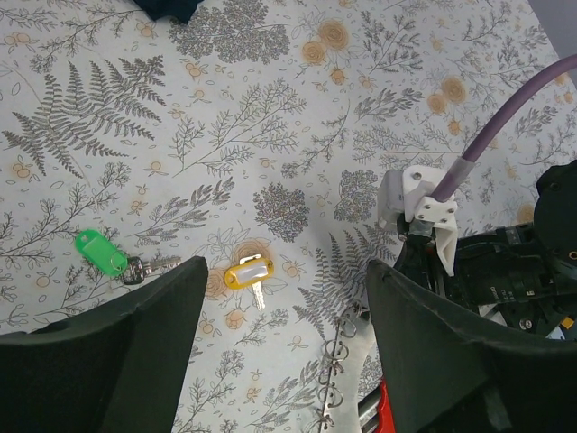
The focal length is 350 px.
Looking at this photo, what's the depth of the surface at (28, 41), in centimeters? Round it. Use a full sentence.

The surface at (28, 41) appears at a camera distance of 31 centimeters.

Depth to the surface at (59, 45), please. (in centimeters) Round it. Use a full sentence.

Relative to the camera, the surface at (59, 45) sits at a depth of 32 centimeters.

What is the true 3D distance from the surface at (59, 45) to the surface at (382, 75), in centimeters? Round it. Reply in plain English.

Straight-line distance, the surface at (59, 45) to the surface at (382, 75): 35 centimeters.

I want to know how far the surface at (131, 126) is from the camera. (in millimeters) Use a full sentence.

The range from the camera to the surface at (131, 126) is 328 millimeters.

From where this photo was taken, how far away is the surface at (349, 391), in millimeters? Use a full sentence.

In this image, the depth of the surface at (349, 391) is roughly 353 millimeters.

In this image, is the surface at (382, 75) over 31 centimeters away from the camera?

yes

